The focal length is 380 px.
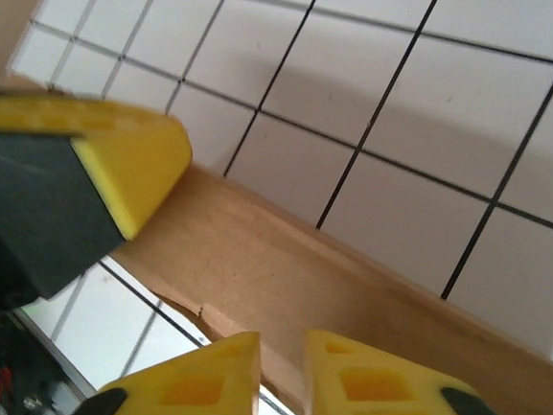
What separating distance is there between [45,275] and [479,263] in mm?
239

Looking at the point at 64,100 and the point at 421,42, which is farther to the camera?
the point at 421,42

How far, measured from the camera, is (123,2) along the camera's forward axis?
0.443 meters

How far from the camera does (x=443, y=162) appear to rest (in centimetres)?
26.4

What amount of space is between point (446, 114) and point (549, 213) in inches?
3.63

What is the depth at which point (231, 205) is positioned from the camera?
132 millimetres

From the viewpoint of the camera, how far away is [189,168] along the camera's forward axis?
14.0 centimetres

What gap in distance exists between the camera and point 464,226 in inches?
9.86

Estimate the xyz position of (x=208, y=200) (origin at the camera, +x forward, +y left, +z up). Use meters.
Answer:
(0.135, 0.024, 0.002)

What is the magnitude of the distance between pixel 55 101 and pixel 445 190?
9.20 inches

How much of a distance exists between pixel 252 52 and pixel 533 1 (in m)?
0.218

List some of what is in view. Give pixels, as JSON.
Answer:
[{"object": "cardboard wall", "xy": [284, 265]}]

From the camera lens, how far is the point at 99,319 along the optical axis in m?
0.363

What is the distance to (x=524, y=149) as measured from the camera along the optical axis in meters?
0.245

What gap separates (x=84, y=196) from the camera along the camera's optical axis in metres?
0.109

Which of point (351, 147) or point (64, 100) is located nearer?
point (64, 100)

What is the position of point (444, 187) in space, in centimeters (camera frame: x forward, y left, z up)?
(26.1, -11.6, 1.4)
